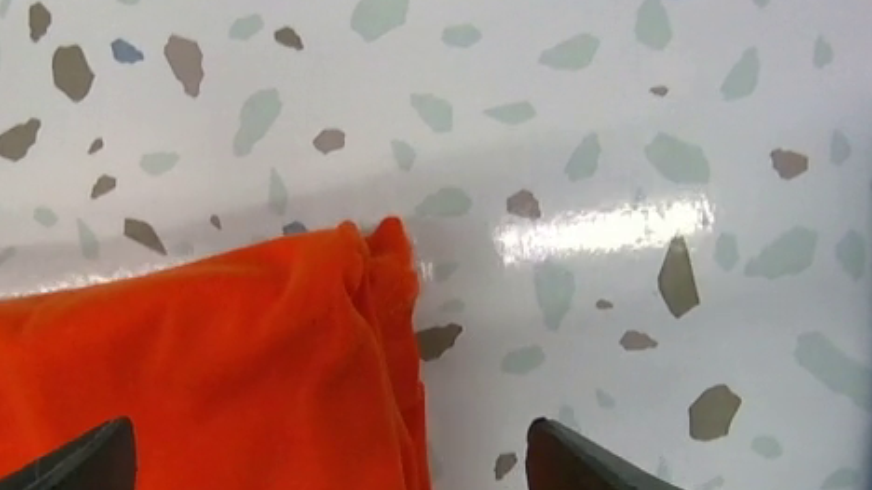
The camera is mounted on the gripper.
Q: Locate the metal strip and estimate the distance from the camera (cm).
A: There isn't a metal strip in this view.
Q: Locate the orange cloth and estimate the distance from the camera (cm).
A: x=155, y=451, 21.3 cm
